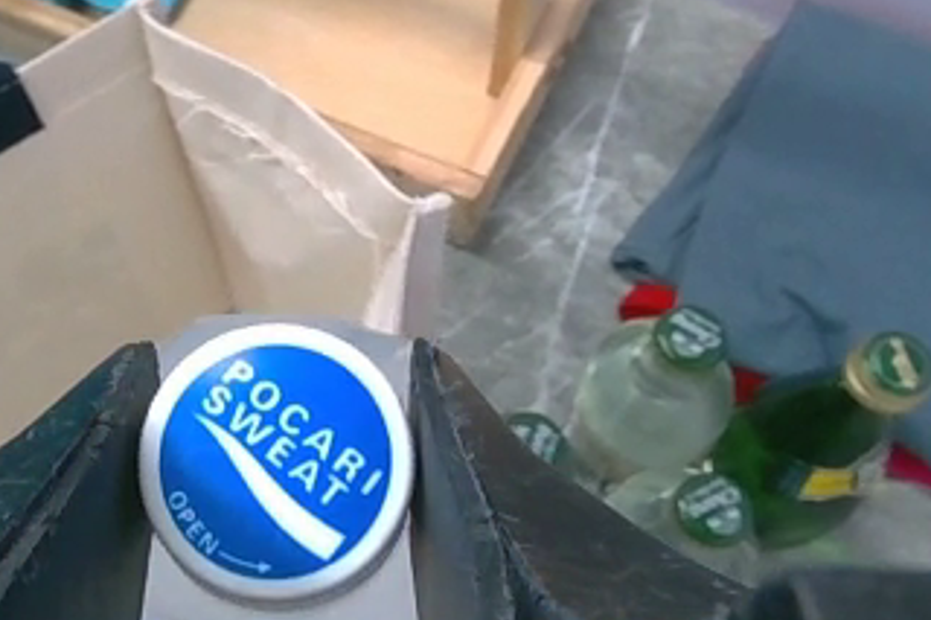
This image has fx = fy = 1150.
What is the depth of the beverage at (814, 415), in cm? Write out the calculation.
Real span ≈ 5.4 cm
Edges: (777, 379), (878, 479)
Span in pixels = √((878 - 777)² + (479 - 379)²) = 142 px
Depth = focal length · real span / span in pixels = 1150 · 5.4 / 142 = 43.7 cm
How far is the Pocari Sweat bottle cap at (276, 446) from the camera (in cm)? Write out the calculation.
Real span ≈ 3.0 cm
Edges: (276, 324), (276, 603)
Span in pixels = 603 - 324 = 279 px
Depth = focal length · real span / span in pixels = 1150 · 3.0 / 279 = 12.4 cm
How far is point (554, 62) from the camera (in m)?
0.65
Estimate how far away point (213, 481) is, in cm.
12.4
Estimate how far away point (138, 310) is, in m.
0.56
